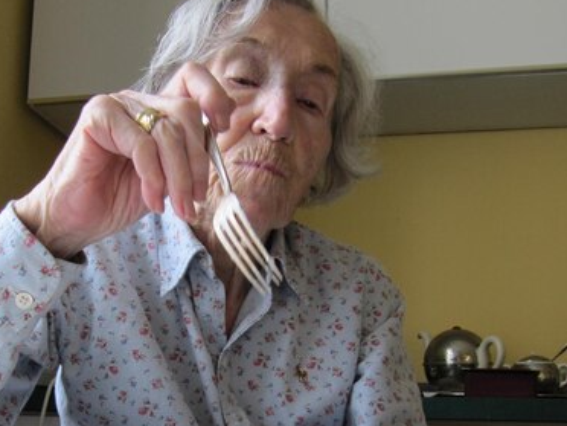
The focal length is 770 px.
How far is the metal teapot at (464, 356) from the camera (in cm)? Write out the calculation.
Edge pixels: (422, 358), (504, 358)
Actual size ≈ 20.8 cm
Apparent size = 504 - 422 = 82 px
Distance from the camera = focal length * actual size / apparent size = 770 * 20.8 / 82 = 195.3 cm
